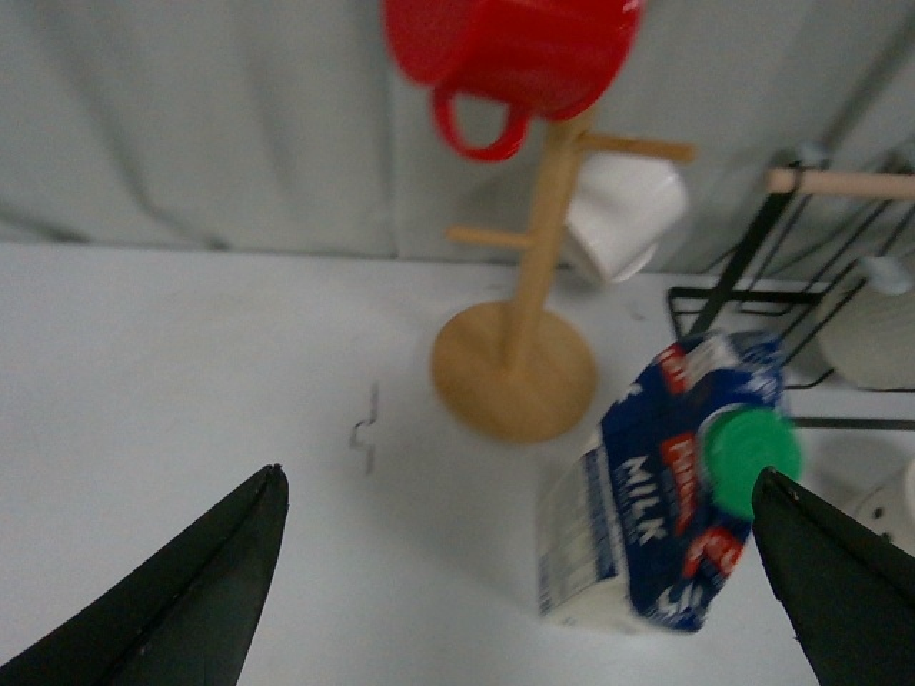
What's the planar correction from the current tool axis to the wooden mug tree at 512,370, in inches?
right: 1.2 in / down: 5.9 in
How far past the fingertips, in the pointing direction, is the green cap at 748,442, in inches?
about 2.6 in
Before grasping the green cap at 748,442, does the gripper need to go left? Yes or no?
no
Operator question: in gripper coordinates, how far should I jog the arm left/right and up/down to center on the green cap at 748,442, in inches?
right: 3.3 in / down: 1.9 in
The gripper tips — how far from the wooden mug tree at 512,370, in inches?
about 12.4 in
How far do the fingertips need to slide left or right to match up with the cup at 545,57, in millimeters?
right: 22 mm
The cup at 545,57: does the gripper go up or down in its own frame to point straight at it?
up
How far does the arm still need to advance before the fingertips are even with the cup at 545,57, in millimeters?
about 144 mm
